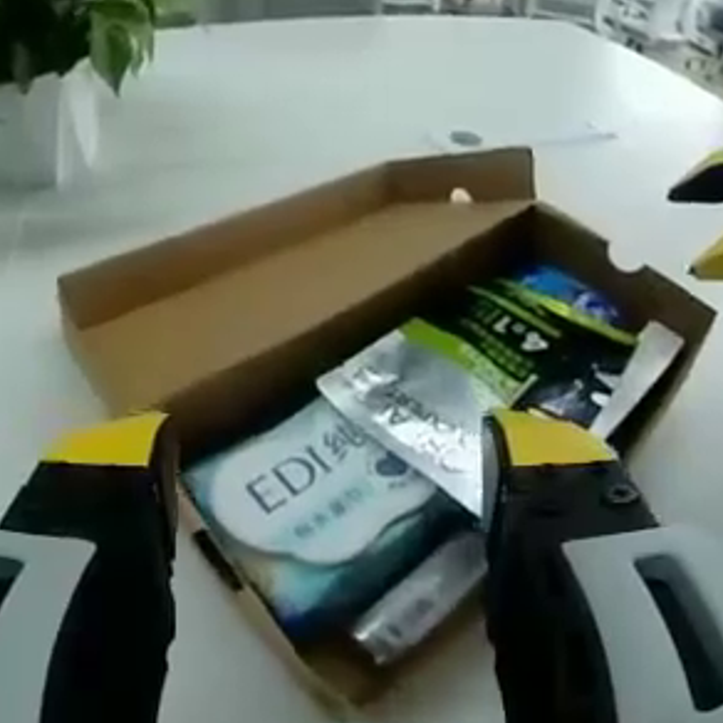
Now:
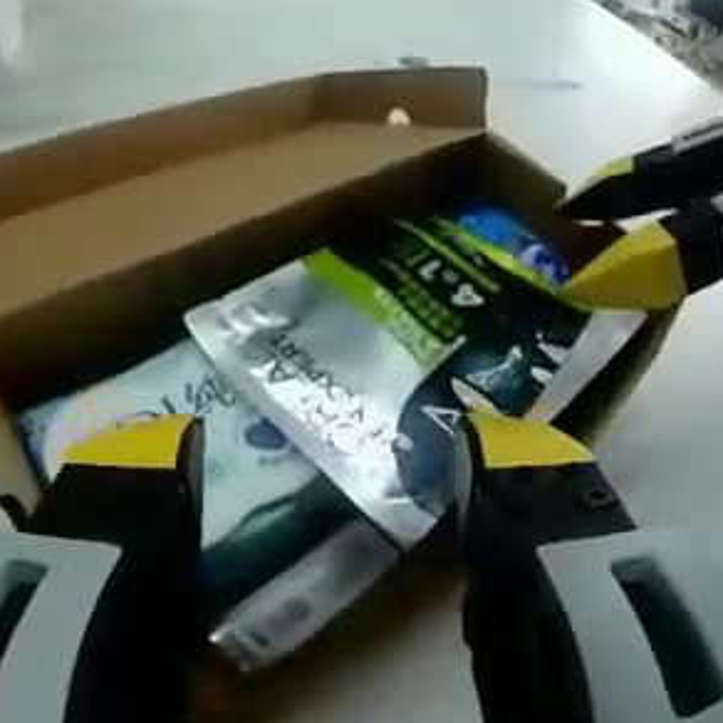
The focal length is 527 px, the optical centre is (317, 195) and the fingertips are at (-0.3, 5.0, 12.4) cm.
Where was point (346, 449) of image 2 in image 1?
[457, 468]
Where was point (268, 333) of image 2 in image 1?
[383, 387]
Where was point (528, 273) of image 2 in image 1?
[582, 318]
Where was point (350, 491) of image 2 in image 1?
[464, 501]
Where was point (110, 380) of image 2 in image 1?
[259, 437]
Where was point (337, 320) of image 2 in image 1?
[435, 372]
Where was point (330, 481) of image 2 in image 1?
[447, 495]
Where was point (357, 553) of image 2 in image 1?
[466, 555]
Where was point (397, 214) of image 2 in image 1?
[471, 281]
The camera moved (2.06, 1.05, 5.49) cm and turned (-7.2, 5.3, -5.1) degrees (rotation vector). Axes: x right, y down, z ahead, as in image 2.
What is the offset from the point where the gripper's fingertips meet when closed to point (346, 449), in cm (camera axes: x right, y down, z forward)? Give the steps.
In image 1: (457, 468)
Lens distortion: too large to triangulate
Depth ≈ 15.9 cm
Right of the camera ≈ 1.0 cm
Down from the camera ≈ 8.4 cm
Offset = (right, down, depth) - fingertips = (1.0, 8.4, 15.9) - (-0.3, 5.0, 12.4) = (1.3, 3.4, 3.5) cm
Between the fingers? no
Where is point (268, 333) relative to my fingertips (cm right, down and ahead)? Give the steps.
In image 1: (383, 387)
Lens distortion: too large to triangulate
Depth ≈ 19.4 cm
Right of the camera = (x - centre x) · depth / focal length = (268 - 317) · 19.4 / 527 = -1.8 cm
Down from the camera = (y - centre y) · depth / focal length = (333 - 195) · 19.4 / 527 = 5.1 cm
Offset = (right, down, depth) - fingertips = (-1.8, 5.1, 19.4) - (-0.3, 5.0, 12.4) = (-1.5, 0.1, 7.0) cm
Between the fingers? no
